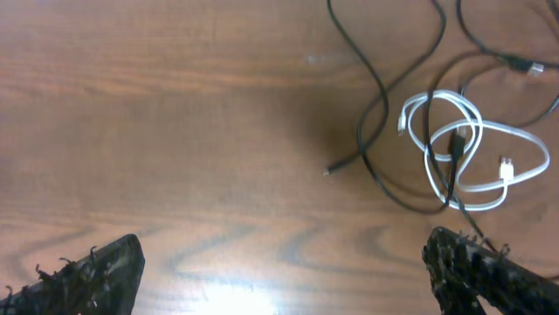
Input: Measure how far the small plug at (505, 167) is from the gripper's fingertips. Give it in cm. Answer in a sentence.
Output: The fingertips are 38.0 cm from the small plug at (505, 167).
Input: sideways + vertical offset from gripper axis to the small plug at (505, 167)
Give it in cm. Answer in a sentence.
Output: The sideways and vertical offset from the gripper's axis to the small plug at (505, 167) is 28.1 cm to the right and 8.6 cm down.
